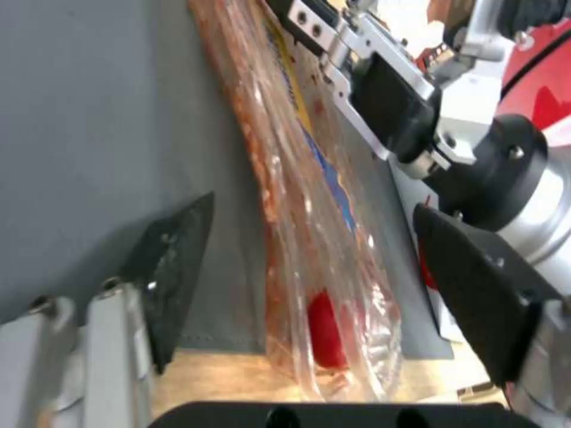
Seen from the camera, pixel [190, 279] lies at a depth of 10 cm.
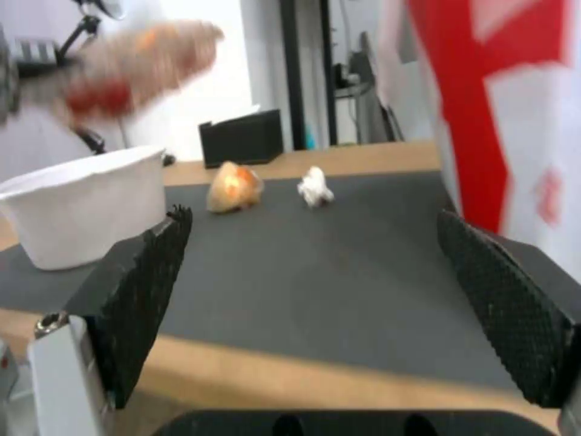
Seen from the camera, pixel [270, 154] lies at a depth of 80 cm.
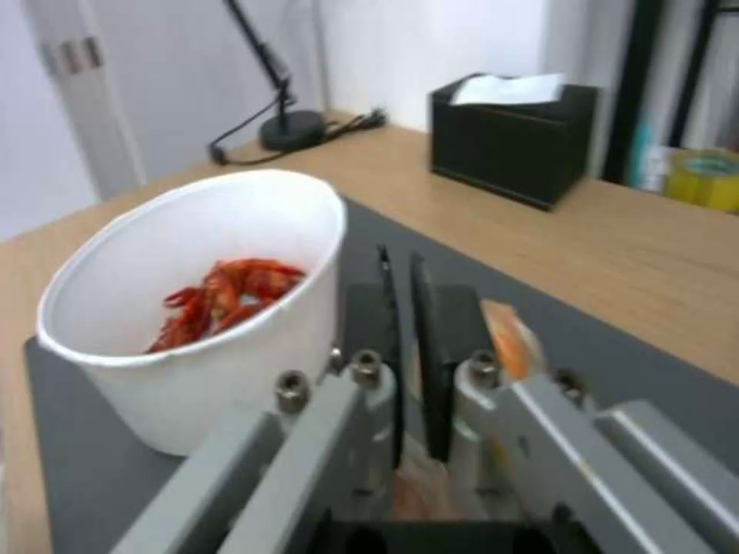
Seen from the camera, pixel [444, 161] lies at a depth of 59 cm.
